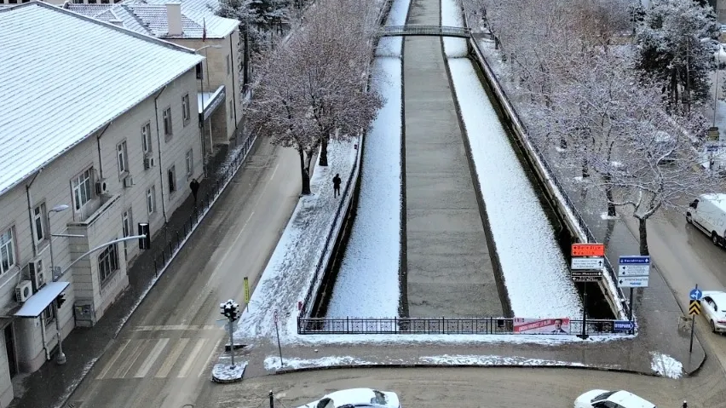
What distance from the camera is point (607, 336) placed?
25.9 m

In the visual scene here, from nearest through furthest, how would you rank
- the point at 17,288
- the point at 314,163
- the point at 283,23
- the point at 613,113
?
the point at 17,288 < the point at 613,113 < the point at 314,163 < the point at 283,23

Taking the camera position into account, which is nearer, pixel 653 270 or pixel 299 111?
pixel 653 270

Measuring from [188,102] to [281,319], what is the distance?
15.8m

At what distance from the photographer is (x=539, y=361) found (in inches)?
971

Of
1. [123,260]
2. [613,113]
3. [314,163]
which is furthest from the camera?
[314,163]

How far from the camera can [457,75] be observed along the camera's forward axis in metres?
70.1

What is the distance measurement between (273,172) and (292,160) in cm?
200

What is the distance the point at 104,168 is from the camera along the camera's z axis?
29.7 meters

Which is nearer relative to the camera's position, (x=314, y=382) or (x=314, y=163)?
(x=314, y=382)

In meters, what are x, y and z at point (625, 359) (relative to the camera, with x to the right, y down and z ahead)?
(7.65, 4.52, 24.66)

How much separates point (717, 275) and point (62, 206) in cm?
2228

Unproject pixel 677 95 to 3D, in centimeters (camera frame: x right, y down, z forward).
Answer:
(1948, -667, 5098)

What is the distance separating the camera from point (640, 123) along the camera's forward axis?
35056 millimetres

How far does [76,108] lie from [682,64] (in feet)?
119

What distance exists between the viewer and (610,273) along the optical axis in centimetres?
2996

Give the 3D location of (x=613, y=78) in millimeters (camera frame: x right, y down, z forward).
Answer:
(11997, -5973, 39602)

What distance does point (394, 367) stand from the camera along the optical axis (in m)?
24.8

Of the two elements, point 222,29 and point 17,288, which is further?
point 222,29

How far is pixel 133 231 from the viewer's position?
3257 cm

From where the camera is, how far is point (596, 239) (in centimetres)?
3434

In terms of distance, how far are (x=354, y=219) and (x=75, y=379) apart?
17.9 m

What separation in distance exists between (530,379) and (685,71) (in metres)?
33.4
